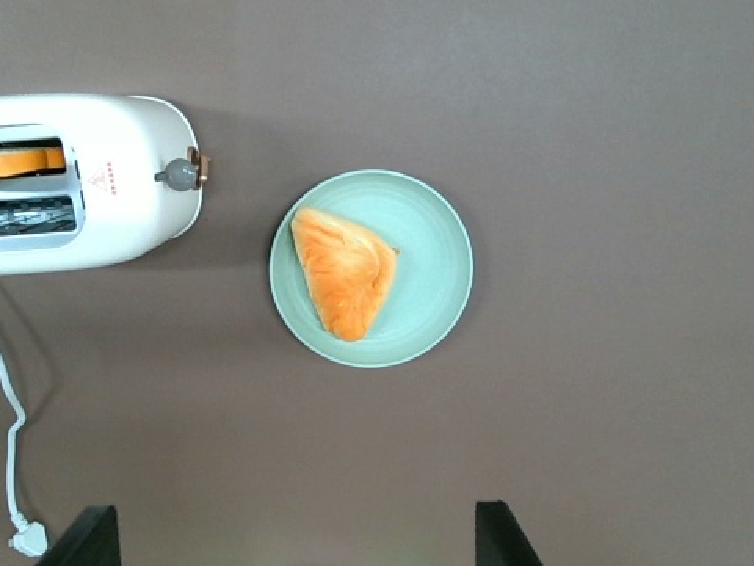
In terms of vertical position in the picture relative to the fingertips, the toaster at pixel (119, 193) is further up.
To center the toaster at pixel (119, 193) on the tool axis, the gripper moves 0.153 metres to the left and 0.086 metres up.
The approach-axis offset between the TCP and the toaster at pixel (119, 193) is 0.297 metres.
